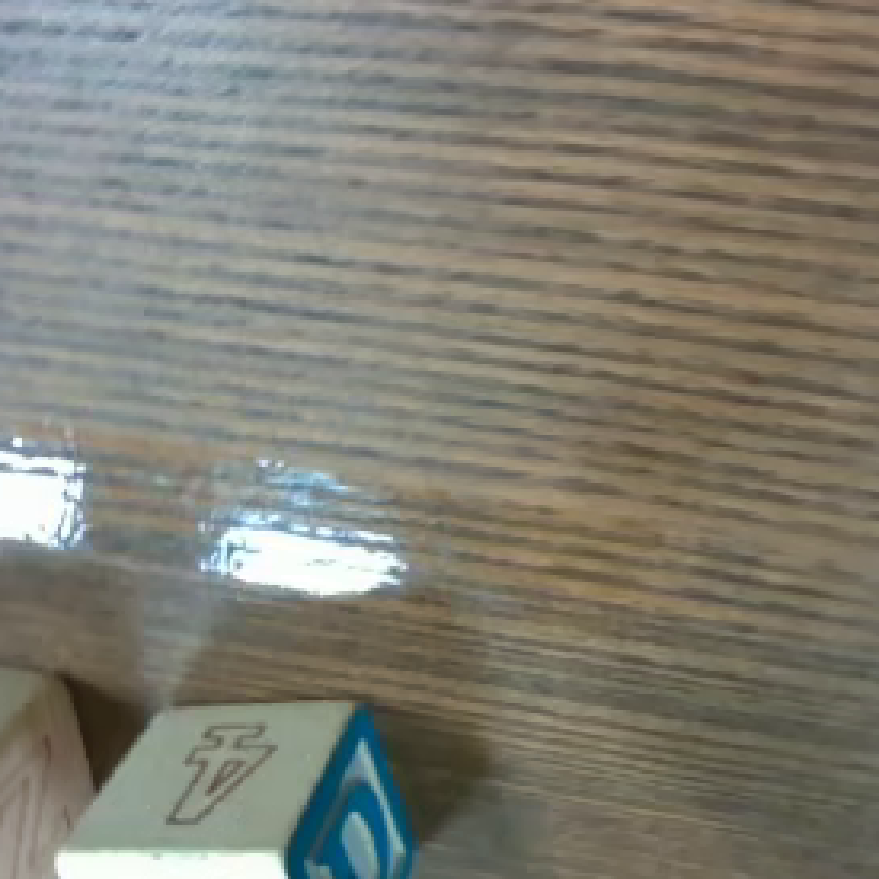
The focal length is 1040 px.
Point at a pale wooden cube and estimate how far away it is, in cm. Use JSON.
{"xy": [244, 816], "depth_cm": 11.9}
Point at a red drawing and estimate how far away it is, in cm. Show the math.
Location: (228, 752)
Edges: (176, 801), (258, 724)
Size in pixels = √((258 − 176)² + (801 − 724)²) = 112 px
Actual size ≈ 1.4 cm
Distance = focal length × actual size ÷ size in pixels = 1040 × 1.4 ÷ 112 = 13.0 cm
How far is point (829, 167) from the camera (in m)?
0.09
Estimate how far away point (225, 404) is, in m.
0.12
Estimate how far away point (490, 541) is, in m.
0.12
